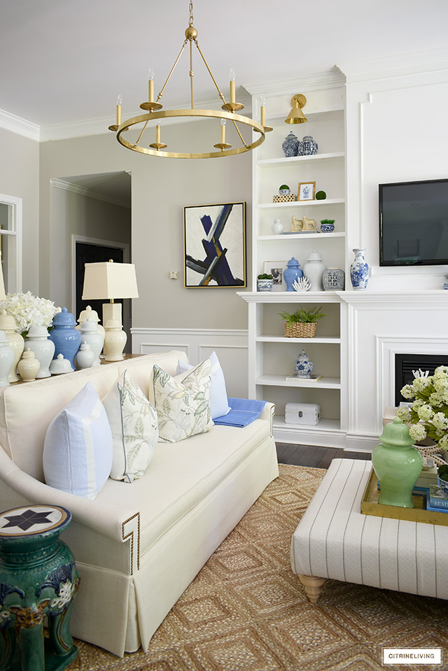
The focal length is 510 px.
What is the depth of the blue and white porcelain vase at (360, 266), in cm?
403.9
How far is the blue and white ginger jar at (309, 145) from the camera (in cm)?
441.0
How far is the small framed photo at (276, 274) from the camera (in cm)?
467.2
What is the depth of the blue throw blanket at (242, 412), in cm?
331.4
